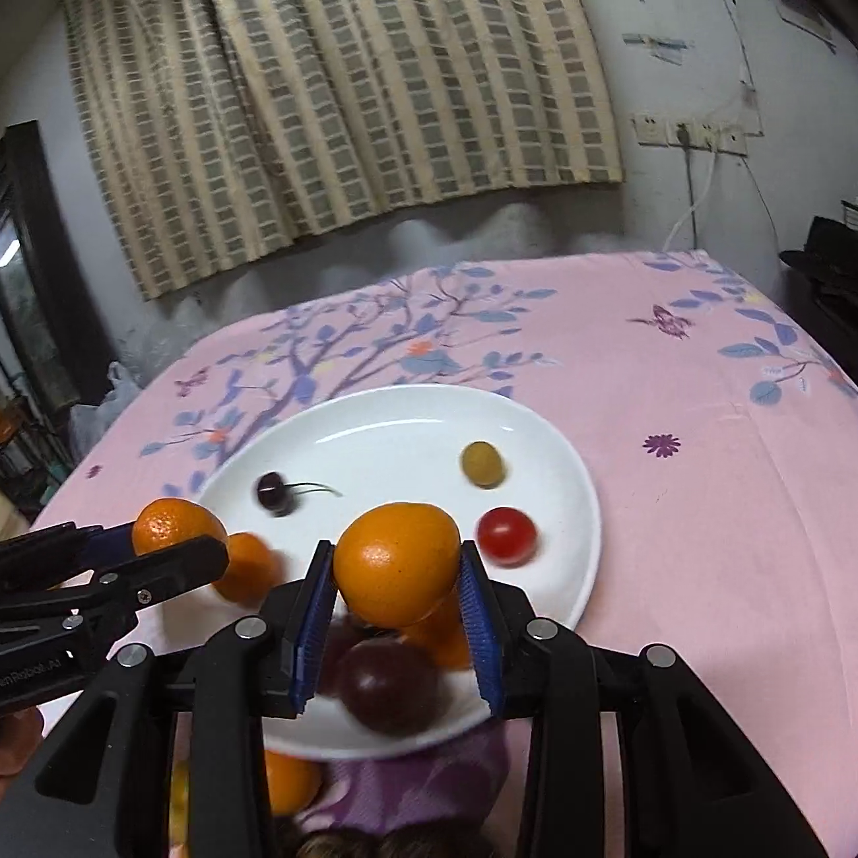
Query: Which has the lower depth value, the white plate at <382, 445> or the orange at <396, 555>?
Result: The orange is closer to the camera.
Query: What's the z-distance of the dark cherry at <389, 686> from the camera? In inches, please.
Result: 5.0 inches, roughly.
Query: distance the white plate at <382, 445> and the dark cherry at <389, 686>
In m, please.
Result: It's about 0.190 meters.
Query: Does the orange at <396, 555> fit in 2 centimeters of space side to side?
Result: No
